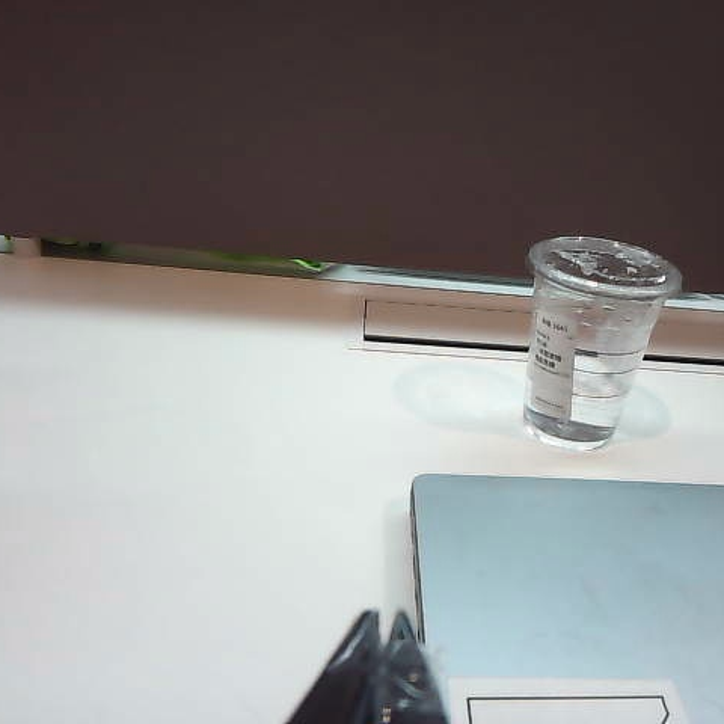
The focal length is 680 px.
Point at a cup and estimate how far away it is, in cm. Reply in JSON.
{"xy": [601, 290], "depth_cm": 39.5}
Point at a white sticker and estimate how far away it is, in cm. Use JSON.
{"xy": [554, 331], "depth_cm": 42.1}
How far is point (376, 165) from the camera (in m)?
0.629
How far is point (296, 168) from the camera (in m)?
0.626
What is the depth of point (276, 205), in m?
0.642
